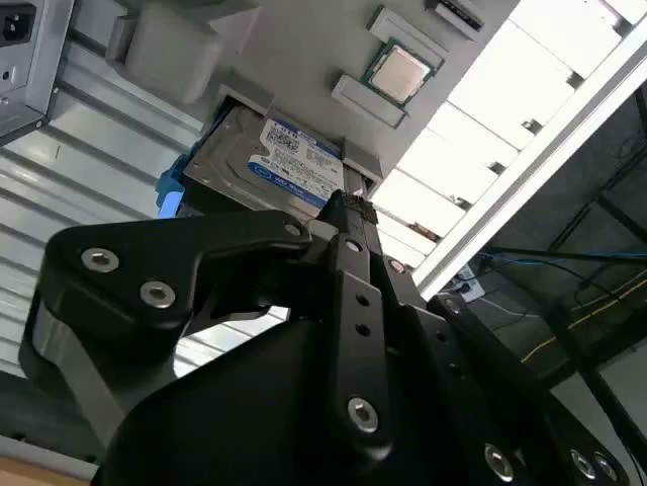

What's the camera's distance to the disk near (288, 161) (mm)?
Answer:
234
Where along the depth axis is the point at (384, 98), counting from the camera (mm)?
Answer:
287
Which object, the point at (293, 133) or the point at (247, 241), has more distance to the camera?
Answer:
point at (293, 133)
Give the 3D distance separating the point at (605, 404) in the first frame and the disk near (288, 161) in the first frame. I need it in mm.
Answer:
1109
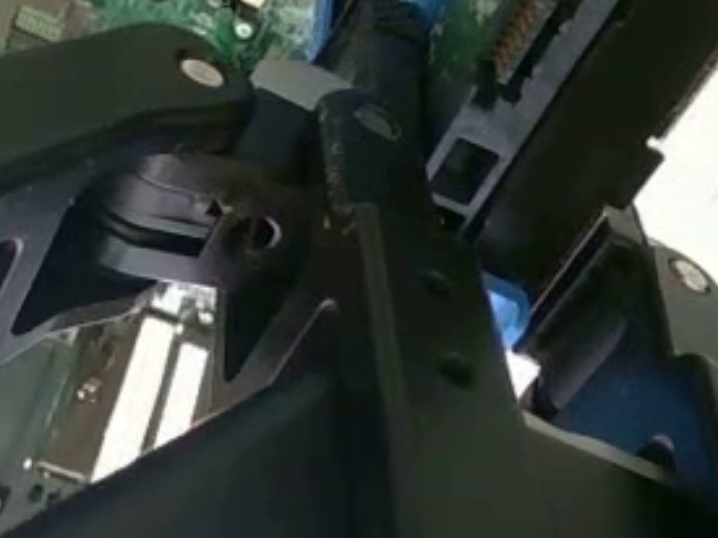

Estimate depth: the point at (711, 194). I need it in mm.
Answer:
490
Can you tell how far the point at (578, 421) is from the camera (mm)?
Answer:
124
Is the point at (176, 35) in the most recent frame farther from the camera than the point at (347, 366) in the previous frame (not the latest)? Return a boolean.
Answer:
true
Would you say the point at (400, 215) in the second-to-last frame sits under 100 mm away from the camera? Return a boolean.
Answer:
false
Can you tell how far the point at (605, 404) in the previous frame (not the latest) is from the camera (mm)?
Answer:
963
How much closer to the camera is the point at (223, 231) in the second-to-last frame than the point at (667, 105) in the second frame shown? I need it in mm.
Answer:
23
